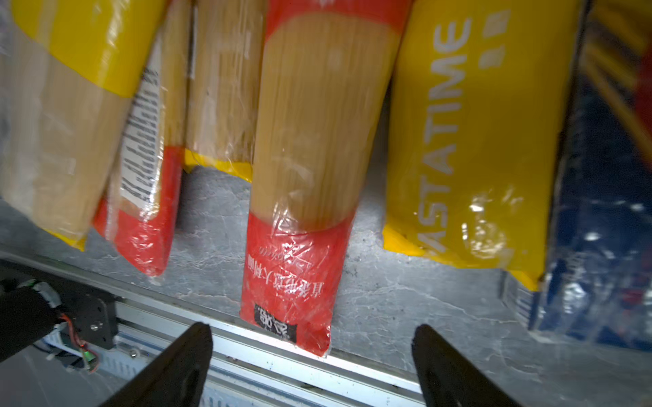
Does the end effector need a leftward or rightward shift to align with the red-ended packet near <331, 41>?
Right.
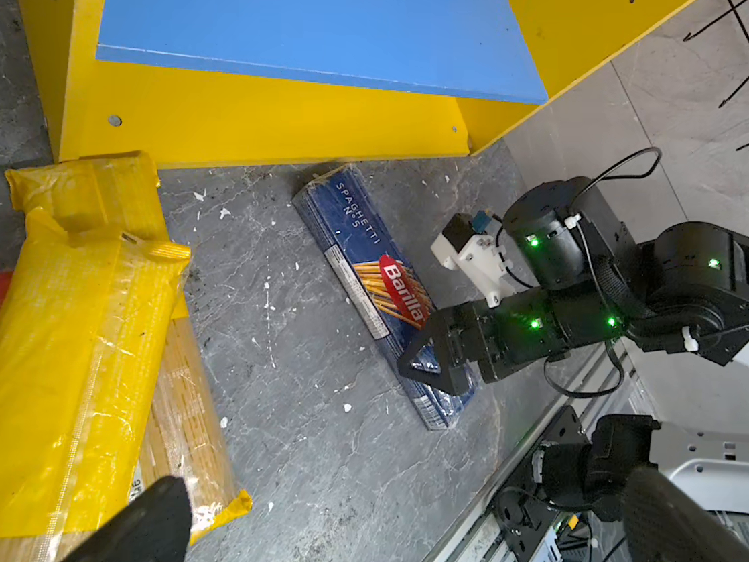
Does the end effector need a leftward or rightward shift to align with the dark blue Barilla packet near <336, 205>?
Left.
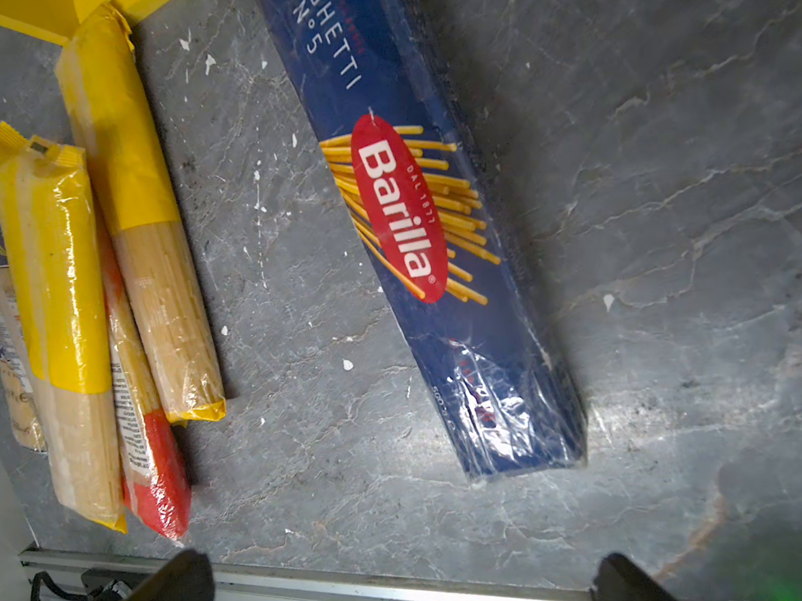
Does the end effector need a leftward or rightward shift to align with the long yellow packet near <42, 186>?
Left.
